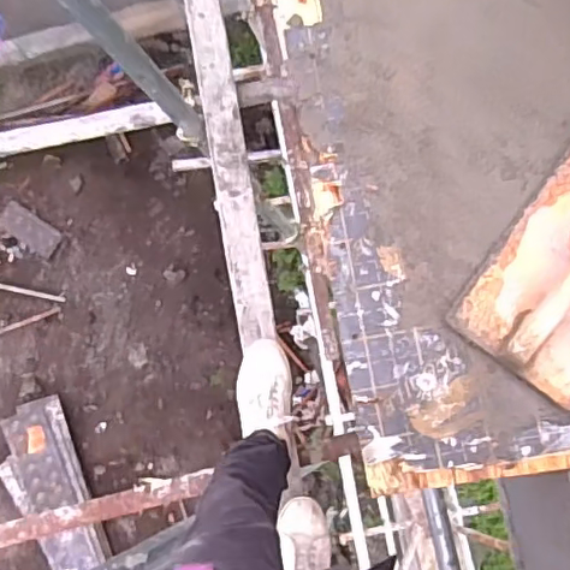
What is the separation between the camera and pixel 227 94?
1.49 m

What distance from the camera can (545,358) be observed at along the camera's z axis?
66.7cm

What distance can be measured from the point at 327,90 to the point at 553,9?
261 millimetres

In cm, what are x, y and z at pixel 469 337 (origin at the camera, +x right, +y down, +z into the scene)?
(18.8, 5.5, 68.3)

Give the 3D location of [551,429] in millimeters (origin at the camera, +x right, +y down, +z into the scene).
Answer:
(269, 147, 668)

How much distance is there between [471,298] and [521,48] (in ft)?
0.92

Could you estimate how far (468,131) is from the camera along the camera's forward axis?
0.73 metres

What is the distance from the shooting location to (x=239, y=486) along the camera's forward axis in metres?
0.91

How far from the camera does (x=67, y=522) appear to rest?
4.596ft

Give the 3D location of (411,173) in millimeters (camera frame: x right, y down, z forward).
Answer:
(135, -113, 724)

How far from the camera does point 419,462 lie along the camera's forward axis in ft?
2.24

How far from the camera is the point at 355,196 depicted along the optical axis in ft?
2.38

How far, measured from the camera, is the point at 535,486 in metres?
0.79

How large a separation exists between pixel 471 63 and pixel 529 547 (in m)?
0.62

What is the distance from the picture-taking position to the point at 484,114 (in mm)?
735

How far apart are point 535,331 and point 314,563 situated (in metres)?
0.82
